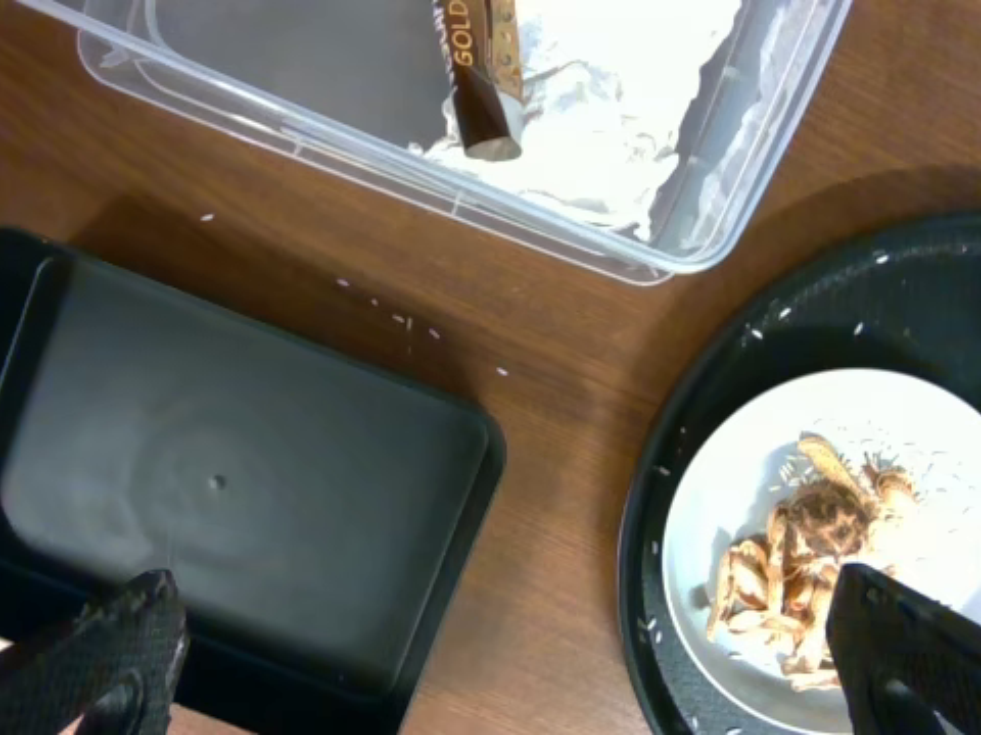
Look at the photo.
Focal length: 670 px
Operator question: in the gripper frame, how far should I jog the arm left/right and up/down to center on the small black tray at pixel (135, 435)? left by 19.8cm, down by 11.3cm
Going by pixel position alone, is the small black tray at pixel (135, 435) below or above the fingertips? above
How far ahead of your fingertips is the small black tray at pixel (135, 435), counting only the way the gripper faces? 22.5cm
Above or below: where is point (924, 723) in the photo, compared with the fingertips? below
